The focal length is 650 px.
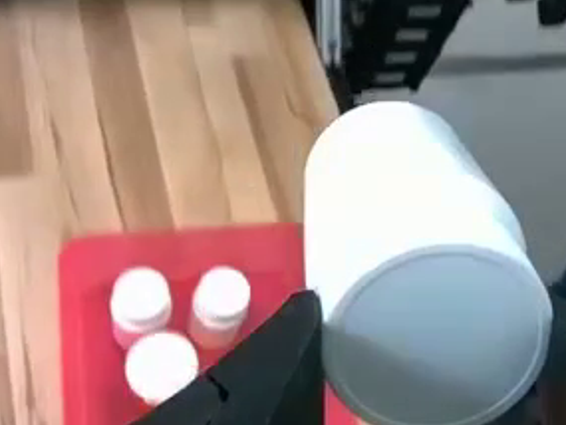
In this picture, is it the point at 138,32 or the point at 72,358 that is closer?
the point at 72,358

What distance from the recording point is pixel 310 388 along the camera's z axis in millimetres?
90

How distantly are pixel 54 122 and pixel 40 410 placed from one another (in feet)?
0.819

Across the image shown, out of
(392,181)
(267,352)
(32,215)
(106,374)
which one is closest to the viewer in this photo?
(267,352)

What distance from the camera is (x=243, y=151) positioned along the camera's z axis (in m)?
0.624

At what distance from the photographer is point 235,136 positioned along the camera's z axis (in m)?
0.632

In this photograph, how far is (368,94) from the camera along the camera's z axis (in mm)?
935

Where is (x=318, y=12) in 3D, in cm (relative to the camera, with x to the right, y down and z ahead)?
(4.1, -21.6, 69.9)

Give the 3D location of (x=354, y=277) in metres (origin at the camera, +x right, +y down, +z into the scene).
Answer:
(0.011, 0.009, 0.093)

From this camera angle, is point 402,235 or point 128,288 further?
point 128,288

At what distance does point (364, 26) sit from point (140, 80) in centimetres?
32.7

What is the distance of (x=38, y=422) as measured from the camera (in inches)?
18.79

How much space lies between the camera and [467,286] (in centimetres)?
9.1

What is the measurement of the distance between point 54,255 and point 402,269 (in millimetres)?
489

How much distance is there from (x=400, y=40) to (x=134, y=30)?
0.368 meters

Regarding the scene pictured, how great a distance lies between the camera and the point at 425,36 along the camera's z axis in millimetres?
878

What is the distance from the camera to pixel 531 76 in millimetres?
2097

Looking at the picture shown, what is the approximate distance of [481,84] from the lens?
2.024 metres

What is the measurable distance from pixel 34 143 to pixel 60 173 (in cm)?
3.6

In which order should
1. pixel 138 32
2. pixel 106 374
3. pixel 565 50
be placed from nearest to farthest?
pixel 106 374 → pixel 138 32 → pixel 565 50

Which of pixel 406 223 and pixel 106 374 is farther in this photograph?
pixel 106 374

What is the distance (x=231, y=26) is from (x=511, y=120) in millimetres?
1501

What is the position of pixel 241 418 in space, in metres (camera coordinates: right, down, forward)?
(-0.004, 0.021, 0.067)
